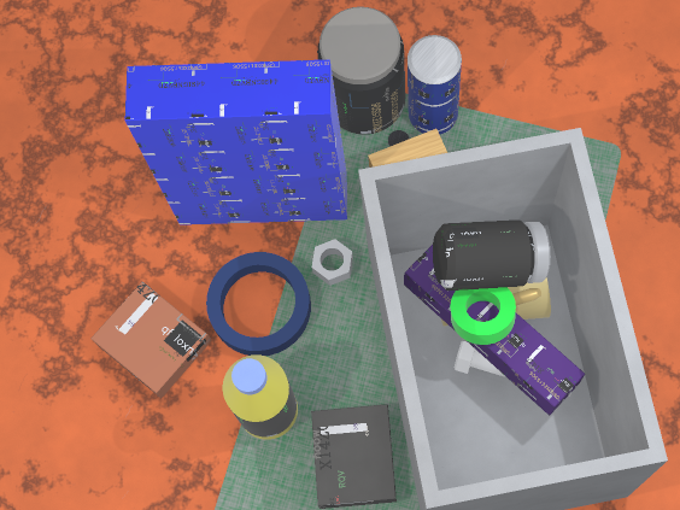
From the lens, the jar at (364,69) is about 1.28 meters away.
From the lens, the can at (433,83) is about 1.27 meters away.
The camera is separated from the box at (511,351) by 1.21 meters.
The distance between the lens and the surface at (82,396) is 1.33 meters.
The range from the camera to the surface at (346,273) is 1.33 meters.
